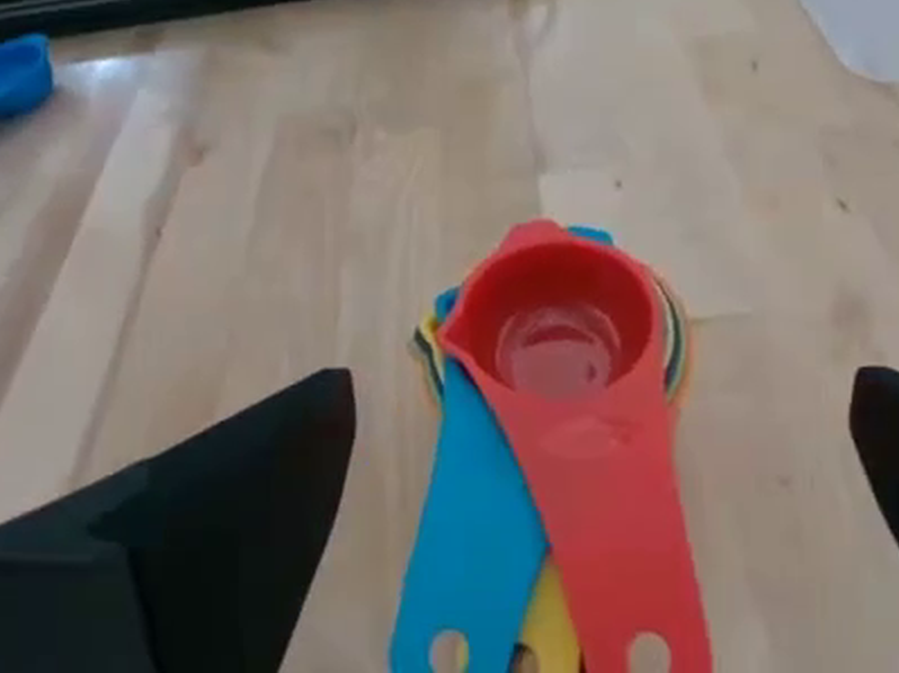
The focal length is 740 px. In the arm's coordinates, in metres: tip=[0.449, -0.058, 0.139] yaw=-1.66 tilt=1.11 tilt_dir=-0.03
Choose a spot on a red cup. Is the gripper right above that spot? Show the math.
Red cup: at (555, 331)
Where the gripper would land: (616, 586)
Error right in the picture ≈ -0.014 m
Error up in the picture ≈ 0.080 m
Picture right, in the arm's axes = (cos(yaw), sin(yaw)) = (cos(-1.66), sin(-1.66)) = (-0.089, -0.996)
Picture up, in the arm's axes = (-sin(yaw), cos(yaw)) = (0.996, -0.089)
Move = error right * picture right + error up * picture up = -0.014 * (-0.089, -0.996) + 0.080 * (0.996, -0.089) = (0.081, 0.007) m
Target = tip + move = (0.449, -0.058) + (0.081, 0.007) = (0.530, -0.051) m
Length of the move = sqrt(0.081^2 + 0.007^2) = 0.081 m
Lined up (within 0.02 m)? 0.081 >= 0.02, so no
